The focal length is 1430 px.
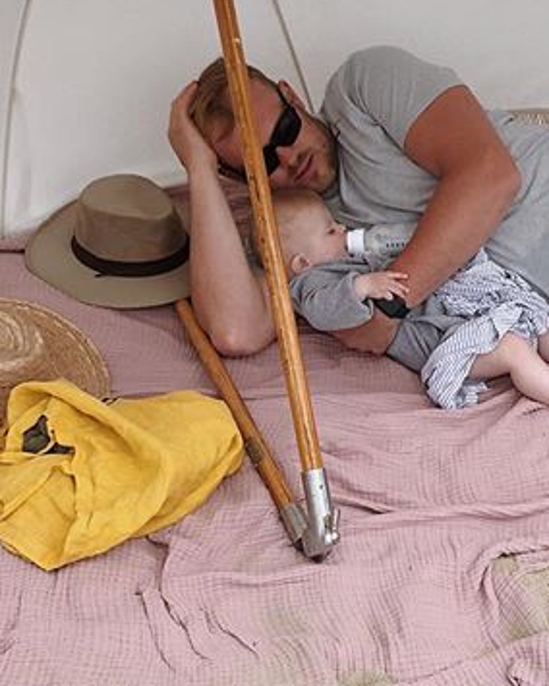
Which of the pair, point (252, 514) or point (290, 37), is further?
point (290, 37)

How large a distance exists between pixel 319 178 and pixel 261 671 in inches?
48.2

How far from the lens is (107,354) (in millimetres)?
3486

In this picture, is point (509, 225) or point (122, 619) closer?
point (122, 619)

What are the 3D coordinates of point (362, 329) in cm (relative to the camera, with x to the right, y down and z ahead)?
(21, -3, 338)

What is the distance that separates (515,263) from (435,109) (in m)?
0.40

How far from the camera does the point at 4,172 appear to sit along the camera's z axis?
366 cm

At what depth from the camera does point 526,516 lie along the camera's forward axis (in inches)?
118

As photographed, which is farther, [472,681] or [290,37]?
[290,37]

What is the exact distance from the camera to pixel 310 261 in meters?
3.39

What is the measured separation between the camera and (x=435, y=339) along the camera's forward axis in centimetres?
335

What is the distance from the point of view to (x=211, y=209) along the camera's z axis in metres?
3.26

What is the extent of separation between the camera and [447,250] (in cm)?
315

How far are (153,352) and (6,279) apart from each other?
44cm

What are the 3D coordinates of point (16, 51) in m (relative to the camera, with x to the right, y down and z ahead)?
(-0.61, -0.69, 3.41)

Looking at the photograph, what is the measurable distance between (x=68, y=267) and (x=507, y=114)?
3.84 ft

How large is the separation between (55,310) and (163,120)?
58cm

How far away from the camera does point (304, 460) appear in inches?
112

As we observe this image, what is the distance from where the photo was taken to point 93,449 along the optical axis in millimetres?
2989

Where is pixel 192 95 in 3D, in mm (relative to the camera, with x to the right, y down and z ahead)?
(-185, -559, 3236)

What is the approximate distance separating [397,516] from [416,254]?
0.59 metres
